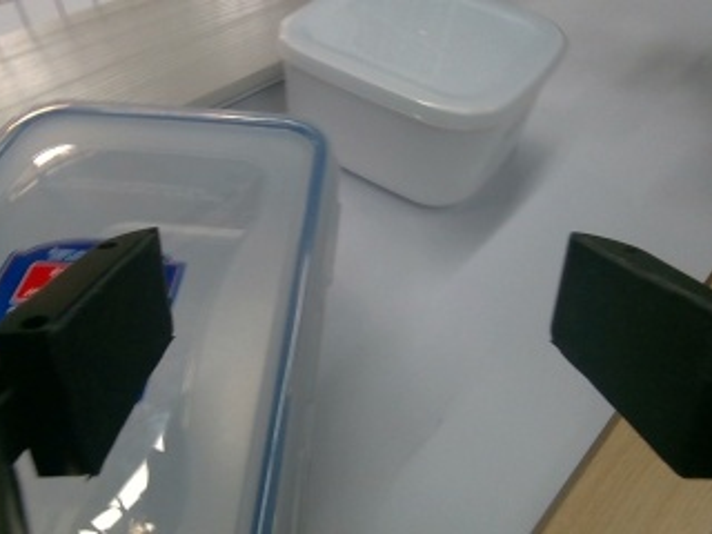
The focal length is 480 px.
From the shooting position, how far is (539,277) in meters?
0.23

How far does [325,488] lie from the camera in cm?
16.6

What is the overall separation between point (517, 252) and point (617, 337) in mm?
162

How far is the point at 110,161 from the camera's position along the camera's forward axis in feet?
0.53

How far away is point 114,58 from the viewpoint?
29.8cm

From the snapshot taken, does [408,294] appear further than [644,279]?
Yes

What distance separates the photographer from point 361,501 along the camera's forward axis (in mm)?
164

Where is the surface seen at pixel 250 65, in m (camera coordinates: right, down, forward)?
(-0.067, -0.127, 0.300)

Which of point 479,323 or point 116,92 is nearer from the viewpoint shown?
point 479,323

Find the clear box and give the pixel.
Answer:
(194, 223)

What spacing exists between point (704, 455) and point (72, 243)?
0.15 metres

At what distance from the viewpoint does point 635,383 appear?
8.0 centimetres

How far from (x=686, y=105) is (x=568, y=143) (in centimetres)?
10.6

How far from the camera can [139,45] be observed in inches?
12.15

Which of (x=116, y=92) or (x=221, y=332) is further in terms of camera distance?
(x=116, y=92)

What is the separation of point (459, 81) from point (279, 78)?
0.14 meters

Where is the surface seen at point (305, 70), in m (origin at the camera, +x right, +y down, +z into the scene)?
(-0.024, -0.094, 0.229)

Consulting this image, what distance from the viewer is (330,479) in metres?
0.17
